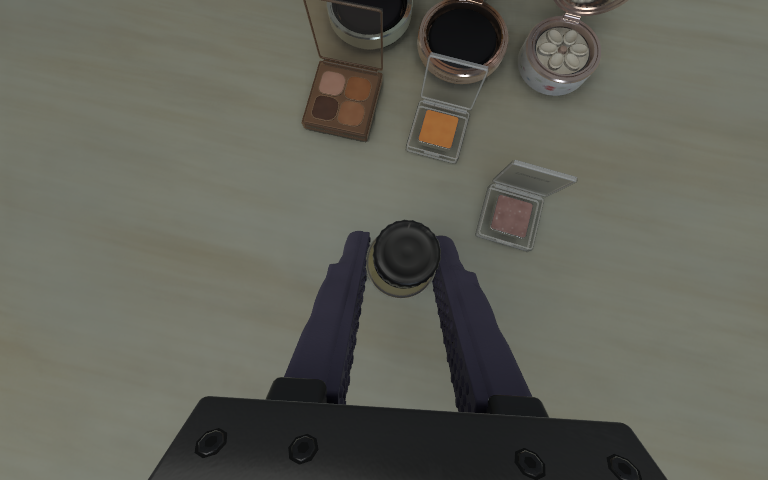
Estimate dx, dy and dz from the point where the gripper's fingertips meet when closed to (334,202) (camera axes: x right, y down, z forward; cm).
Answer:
(-4.6, -3.3, 7.2)

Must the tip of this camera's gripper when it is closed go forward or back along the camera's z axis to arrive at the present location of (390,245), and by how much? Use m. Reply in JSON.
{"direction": "back", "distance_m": 0.065}

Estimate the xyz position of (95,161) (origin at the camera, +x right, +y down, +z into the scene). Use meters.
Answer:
(-0.226, -0.062, 0.246)

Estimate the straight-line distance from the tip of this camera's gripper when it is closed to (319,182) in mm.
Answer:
106

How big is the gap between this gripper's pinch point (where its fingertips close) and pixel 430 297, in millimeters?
75

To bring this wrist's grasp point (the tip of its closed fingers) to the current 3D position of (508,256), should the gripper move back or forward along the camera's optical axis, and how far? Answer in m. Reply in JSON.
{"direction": "forward", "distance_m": 0.065}

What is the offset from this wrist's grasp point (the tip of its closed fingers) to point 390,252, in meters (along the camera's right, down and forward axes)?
(-0.006, 0.000, -0.066)

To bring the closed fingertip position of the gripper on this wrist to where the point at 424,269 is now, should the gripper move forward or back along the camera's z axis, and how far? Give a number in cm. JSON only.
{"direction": "back", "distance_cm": 6.7}

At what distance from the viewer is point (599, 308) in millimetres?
226

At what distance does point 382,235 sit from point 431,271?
2.0 centimetres

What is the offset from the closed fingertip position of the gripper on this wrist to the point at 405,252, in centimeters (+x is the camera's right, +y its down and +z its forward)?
(-0.1, 0.0, -6.5)

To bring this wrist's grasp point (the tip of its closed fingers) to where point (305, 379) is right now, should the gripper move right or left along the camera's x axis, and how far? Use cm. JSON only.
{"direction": "left", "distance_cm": 2.7}

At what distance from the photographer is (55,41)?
26.3 cm

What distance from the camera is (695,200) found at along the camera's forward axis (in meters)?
0.239

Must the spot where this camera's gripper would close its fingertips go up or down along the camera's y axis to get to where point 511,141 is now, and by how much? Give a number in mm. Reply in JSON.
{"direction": "up", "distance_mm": 82}

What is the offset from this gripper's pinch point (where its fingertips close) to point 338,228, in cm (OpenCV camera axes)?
(-4.3, -1.3, 6.9)

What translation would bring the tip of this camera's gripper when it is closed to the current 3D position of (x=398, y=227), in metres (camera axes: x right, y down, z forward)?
(-0.004, -0.008, -0.064)

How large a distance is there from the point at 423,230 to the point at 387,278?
20 mm

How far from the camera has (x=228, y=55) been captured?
26.1 cm
